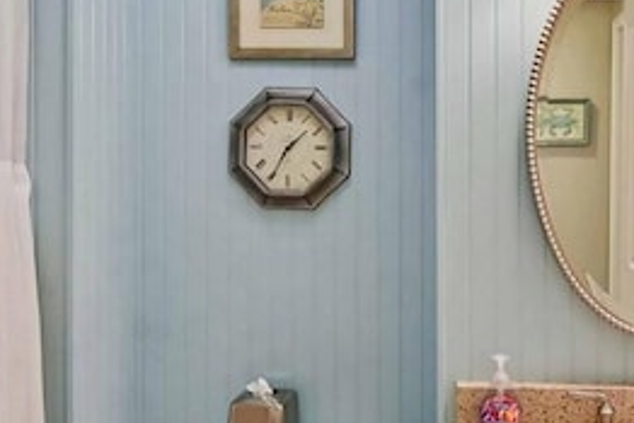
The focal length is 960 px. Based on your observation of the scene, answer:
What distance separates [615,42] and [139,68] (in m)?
1.14

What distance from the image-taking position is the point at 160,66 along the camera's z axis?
2333 millimetres

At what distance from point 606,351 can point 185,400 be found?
1.03 metres

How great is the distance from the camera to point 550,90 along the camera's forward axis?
1841mm

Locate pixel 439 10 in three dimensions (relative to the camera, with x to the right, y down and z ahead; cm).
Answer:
(24, -40, 188)

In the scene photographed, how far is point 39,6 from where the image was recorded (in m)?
2.02

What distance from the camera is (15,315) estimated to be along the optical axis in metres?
1.80

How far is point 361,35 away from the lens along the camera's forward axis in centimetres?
225

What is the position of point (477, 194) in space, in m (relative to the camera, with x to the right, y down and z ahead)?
(0.32, -0.03, 1.90)

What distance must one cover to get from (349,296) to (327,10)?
677mm

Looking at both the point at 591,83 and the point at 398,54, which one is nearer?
the point at 591,83

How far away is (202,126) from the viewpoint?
7.64ft

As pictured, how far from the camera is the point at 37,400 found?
6.13 feet

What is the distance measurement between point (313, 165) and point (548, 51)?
0.67 metres

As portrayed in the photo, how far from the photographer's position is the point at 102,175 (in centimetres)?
217

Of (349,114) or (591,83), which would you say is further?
(349,114)

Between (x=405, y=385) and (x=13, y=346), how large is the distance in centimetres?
90

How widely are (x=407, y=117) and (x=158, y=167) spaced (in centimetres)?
61

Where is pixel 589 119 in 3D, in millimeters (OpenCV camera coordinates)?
(535, -180, 1825)

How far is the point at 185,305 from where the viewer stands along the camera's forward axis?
7.73 feet

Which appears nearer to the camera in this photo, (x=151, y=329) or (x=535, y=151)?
(x=535, y=151)
